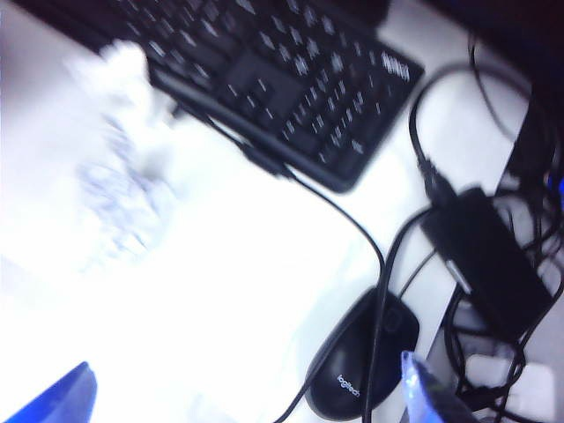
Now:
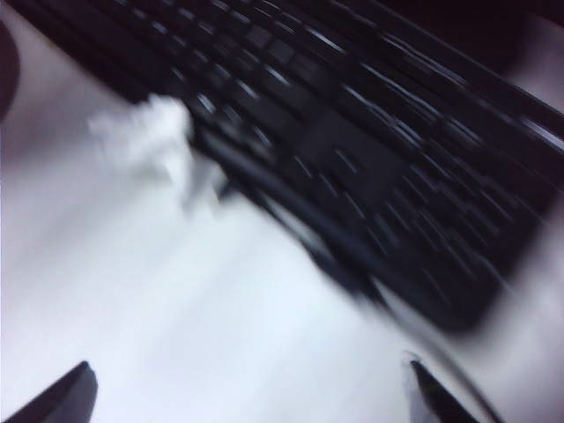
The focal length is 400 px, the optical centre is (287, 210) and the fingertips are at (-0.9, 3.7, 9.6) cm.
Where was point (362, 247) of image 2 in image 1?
[278, 143]
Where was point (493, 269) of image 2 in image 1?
[363, 151]
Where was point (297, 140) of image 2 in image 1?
[226, 72]
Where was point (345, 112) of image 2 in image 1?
[259, 53]
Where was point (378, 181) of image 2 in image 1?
[286, 98]
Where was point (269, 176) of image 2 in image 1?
[207, 98]
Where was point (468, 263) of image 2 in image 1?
[348, 148]
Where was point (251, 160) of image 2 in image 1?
[193, 88]
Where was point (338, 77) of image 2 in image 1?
[253, 29]
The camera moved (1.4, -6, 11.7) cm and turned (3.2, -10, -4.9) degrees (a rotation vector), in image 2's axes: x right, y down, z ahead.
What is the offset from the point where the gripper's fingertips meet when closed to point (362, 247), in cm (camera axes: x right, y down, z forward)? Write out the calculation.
In image 1: (278, 143)
Lens distortion: small
With the camera's turn undone = (278, 143) rotated by (-3.2, 10, 4.9) degrees = (353, 168)
Disparity in y = 168 - 247 = -79 px
Pixels from centre = 168 - 210 = -42 px
Depth = (focal length * move down - pixels from centre * move ahead) / disparity = (400 * (-6) - (-42) * 11.7) / (-79) = (-2400 - (-491.4)) / (-79) = -1908.6 / (-79) = 24.2 cm
Right of the camera = (x - centre x) * depth / focal length = (362 - 287) * 24.2 / 400 = 4.5 cm
Down from the camera = (y - centre y) * depth / focal length = (247 - 210) * 24.2 / 400 = 2.2 cm
From the fingertips = (right, down, depth) - fingertips = (4.5, 2.2, 24.2) - (-0.9, 3.7, 9.6) = (5.4, -1.5, 14.6) cm
Between the fingers? no
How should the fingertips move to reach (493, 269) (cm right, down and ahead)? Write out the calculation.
In image 1: (363, 151)
Lens distortion: small
With the camera's turn undone = (363, 151) rotated by (-3.2, 10, 4.9) degrees = (442, 181)
Disparity in y = 181 - 269 = -88 px
Pixels from centre = 181 - 210 = -29 px
Depth = (focal length * move down - pixels from centre * move ahead) / disparity = (400 * (-6) - (-29) * 11.7) / (-88) = (-2400 - (-339.3)) / (-88) = -2060.7 / (-88) = 23.4 cm
Right of the camera = (x - centre x) * depth / focal length = (493 - 287) * 23.4 / 400 = 12.1 cm
Down from the camera = (y - centre y) * depth / focal length = (269 - 210) * 23.4 / 400 = 3.5 cm
From the fingertips = (right, down, depth) - fingertips = (12.1, 3.5, 23.4) - (-0.9, 3.7, 9.6) = (13.0, -0.2, 13.8) cm
Between the fingers? no
